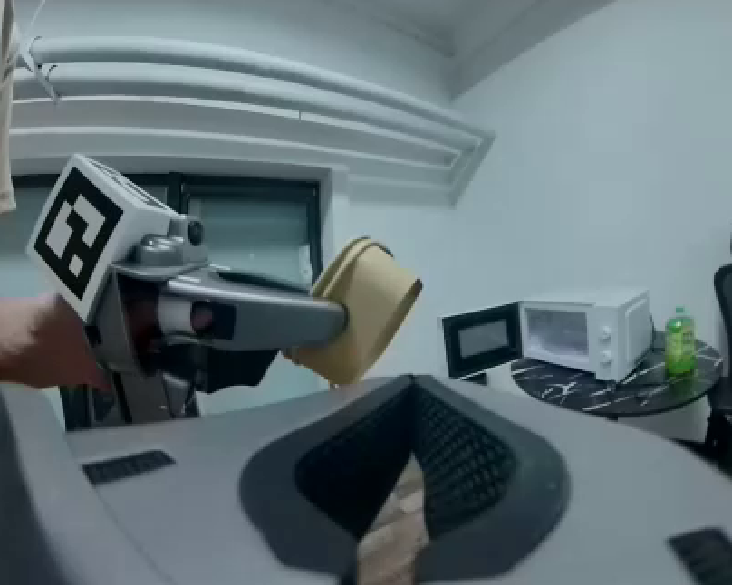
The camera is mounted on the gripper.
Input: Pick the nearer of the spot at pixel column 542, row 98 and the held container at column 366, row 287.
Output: The held container at column 366, row 287.
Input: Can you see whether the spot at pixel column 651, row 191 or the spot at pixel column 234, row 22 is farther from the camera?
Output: The spot at pixel column 234, row 22.
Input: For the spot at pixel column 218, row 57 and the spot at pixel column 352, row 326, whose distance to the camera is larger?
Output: The spot at pixel column 218, row 57.
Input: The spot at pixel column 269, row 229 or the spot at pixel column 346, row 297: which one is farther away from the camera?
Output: The spot at pixel column 269, row 229.
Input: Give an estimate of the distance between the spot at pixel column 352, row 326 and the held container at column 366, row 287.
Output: 2.7 cm.
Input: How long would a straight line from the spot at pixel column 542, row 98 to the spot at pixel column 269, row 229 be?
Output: 197.4 cm.
